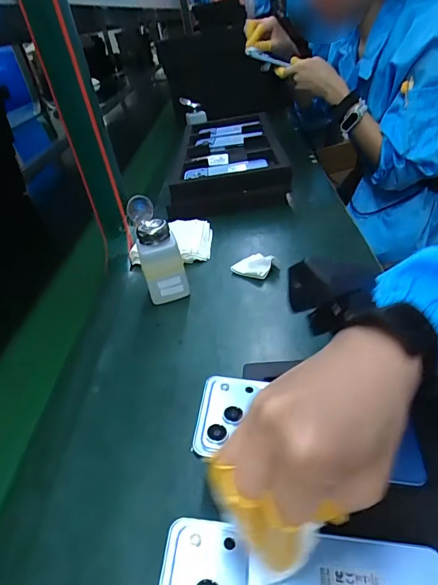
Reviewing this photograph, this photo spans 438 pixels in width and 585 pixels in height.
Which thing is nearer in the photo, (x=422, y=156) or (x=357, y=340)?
(x=357, y=340)

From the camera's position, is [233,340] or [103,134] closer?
[233,340]

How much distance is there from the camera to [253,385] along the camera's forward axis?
0.344 meters

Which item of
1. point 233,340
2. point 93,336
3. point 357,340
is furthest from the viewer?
point 93,336

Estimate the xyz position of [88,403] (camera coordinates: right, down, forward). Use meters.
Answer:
(-0.131, 0.111, 0.410)

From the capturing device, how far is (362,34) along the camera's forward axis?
31.36 inches

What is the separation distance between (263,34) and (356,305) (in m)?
0.792

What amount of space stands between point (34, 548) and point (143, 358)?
0.652 feet

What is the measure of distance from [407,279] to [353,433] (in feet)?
0.414

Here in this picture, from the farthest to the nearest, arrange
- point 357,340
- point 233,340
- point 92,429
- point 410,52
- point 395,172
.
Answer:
point 395,172 > point 410,52 > point 233,340 > point 92,429 > point 357,340

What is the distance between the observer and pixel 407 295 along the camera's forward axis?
0.870 ft

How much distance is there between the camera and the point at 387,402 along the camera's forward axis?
0.209 m

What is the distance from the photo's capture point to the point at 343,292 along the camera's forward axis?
0.828ft

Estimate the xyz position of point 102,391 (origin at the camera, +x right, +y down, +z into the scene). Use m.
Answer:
(-0.119, 0.101, 0.418)

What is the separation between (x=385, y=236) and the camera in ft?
2.919

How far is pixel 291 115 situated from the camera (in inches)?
47.85

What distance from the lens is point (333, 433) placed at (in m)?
0.192

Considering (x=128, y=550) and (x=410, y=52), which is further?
(x=410, y=52)

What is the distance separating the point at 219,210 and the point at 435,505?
0.555 m

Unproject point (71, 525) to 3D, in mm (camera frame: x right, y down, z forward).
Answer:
(-112, 176, 309)

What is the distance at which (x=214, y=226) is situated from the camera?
70.5 centimetres

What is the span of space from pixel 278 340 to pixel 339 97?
590 millimetres

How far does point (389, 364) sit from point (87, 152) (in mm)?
487
